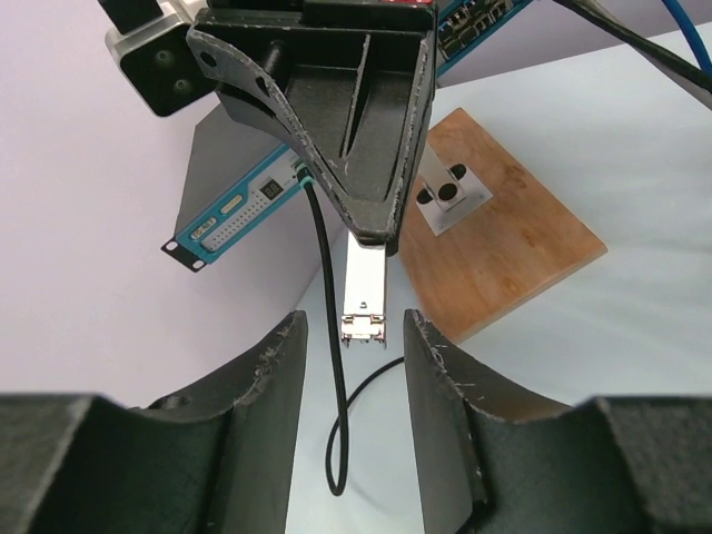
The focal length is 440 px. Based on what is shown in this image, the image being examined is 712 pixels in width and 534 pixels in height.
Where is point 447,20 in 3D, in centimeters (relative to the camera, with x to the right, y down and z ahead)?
(6.7, -18.9, 32.7)

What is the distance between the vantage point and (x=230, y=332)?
2.279 ft

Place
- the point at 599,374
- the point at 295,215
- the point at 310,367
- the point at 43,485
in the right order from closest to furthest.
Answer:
the point at 43,485 → the point at 599,374 → the point at 310,367 → the point at 295,215

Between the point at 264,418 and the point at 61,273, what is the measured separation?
0.566 m

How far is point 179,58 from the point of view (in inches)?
8.33

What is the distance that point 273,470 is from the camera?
0.094 metres

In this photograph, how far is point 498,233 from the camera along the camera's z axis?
0.565m

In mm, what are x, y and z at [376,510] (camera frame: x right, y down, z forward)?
(18, 261, 470)

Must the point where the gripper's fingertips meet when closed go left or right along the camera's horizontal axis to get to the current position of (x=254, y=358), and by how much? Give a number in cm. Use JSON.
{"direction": "left", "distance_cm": 2.2}

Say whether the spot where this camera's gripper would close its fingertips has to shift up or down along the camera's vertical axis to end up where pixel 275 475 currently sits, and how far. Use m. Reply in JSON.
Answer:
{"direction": "down", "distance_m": 0.028}

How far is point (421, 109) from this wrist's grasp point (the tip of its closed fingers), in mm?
82

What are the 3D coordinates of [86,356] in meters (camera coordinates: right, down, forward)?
(-0.355, 0.112, 0.558)

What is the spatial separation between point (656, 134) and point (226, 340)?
2.159ft

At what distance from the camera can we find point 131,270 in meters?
0.586

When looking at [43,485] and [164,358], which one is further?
[164,358]

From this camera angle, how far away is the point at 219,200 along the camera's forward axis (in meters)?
0.385

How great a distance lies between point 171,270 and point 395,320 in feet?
1.075

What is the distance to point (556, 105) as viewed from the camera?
65.4 cm

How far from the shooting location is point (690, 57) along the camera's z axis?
554 mm

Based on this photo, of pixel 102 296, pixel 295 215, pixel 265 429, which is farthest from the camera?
pixel 295 215

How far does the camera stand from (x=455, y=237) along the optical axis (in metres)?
0.610

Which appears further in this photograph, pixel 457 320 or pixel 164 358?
pixel 164 358

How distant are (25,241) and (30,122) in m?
0.137

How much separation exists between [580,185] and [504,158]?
0.412ft

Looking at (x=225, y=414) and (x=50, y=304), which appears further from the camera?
(x=50, y=304)

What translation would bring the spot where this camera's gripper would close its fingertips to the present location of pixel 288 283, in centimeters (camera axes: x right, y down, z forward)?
(-12.2, 0.5, 61.1)

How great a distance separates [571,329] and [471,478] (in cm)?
44.3
